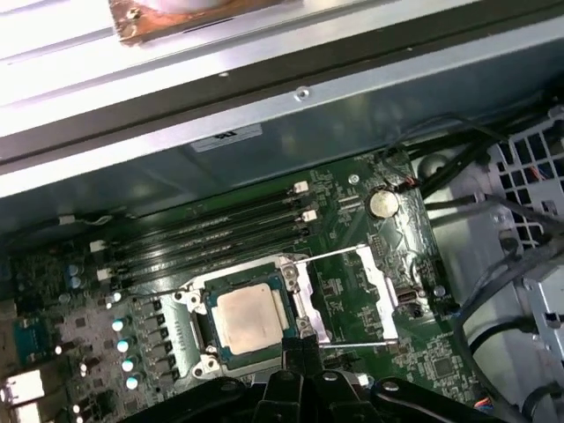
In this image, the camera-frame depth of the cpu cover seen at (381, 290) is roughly 20.5 cm.
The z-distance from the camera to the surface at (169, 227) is 25.5 cm.
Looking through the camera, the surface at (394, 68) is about 10.7 cm away.
